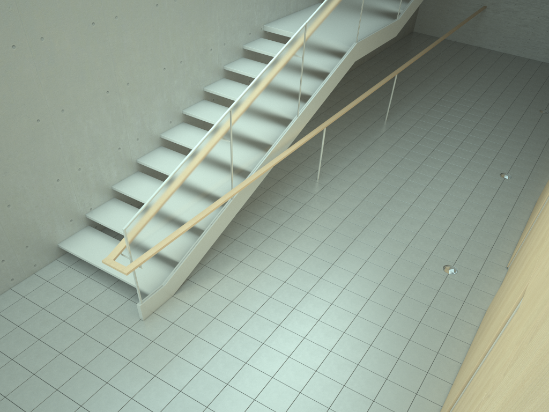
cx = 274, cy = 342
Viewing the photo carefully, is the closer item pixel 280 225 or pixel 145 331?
pixel 145 331

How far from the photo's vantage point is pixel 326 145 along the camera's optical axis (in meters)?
7.88

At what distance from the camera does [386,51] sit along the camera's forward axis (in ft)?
37.2

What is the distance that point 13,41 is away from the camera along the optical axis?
4.09 metres

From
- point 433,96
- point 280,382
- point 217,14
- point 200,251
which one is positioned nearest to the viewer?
point 280,382

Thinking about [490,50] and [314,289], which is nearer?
[314,289]

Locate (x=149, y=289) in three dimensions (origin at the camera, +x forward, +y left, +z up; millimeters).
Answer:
(4851, 1333, 564)

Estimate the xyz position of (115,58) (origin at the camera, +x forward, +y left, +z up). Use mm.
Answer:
(5043, 1760, 3145)

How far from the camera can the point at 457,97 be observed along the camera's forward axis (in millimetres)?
9616

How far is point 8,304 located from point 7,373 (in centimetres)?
98

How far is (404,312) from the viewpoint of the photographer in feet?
17.3

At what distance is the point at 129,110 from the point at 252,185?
172 cm

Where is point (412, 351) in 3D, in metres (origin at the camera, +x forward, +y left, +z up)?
(4.90, -1.48, -0.09)

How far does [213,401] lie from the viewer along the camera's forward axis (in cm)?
435

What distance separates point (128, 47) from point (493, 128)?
6.88 meters

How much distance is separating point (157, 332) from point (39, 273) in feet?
5.75

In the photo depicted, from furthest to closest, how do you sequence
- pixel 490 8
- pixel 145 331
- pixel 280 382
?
pixel 490 8
pixel 145 331
pixel 280 382

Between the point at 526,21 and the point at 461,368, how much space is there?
36.9 ft

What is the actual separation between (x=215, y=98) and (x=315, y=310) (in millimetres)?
3841

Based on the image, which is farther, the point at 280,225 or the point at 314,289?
the point at 280,225

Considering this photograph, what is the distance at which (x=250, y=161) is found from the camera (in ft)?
17.9

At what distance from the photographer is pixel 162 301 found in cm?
513

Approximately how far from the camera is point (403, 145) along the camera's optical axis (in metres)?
8.04
